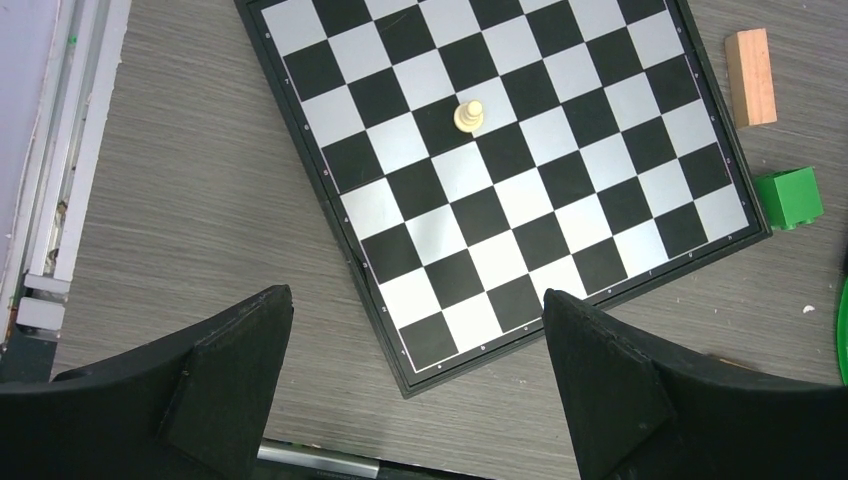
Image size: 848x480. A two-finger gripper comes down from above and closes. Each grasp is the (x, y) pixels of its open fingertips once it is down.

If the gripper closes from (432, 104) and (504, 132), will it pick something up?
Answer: Yes

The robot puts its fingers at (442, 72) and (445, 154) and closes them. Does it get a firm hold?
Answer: No

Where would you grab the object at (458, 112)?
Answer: [[461, 138], [475, 93]]

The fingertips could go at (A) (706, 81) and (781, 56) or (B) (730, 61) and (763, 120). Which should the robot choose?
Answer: A

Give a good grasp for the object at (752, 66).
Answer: [[712, 93], [778, 74]]

